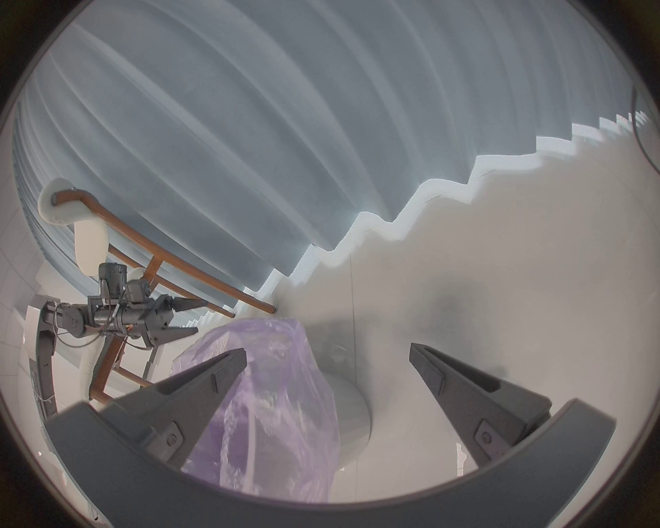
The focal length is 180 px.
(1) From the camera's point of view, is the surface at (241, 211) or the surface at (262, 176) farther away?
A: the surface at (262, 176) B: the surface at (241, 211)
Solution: B
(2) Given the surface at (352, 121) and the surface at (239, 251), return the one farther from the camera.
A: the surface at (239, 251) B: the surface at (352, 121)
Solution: A
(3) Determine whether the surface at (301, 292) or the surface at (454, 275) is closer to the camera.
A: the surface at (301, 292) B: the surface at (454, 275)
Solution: B
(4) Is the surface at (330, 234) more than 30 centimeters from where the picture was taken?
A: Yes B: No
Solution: A
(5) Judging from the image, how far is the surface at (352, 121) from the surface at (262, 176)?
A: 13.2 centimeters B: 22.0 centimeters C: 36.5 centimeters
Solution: B
